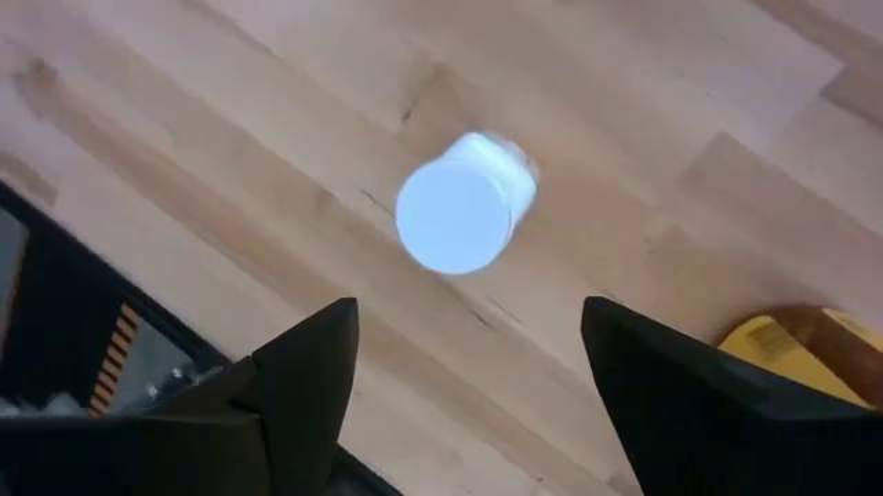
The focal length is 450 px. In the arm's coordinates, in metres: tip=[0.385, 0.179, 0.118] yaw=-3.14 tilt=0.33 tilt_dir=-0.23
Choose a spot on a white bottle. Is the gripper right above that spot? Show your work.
White bottle: pixel (467, 193)
Going straight down, the gripper lands at: (539, 217)
Offset right in the picture ≈ -0.016 m
Offset up in the picture ≈ 0.024 m
Picture right, in the arm's axes = (cos(yaw), sin(yaw)) = (cos(-3.14), sin(-3.14)) = (-1.000, -0.002)
Picture up, in the arm's axes = (-sin(yaw), cos(yaw)) = (0.002, -1.000)
Move = offset right × picture right + offset up × picture up = -0.016 × (-1.000, -0.002) + 0.024 × (0.002, -1.000) = (0.016, -0.024) m
Goal = tip + move = (0.385, 0.179) + (0.016, -0.024) = (0.401, 0.155) m
Length of the move = √(0.016² + (-0.024)²) = 0.029 m
Lined up (within 0.02 m)? 0.029 ≥ 0.02, so no
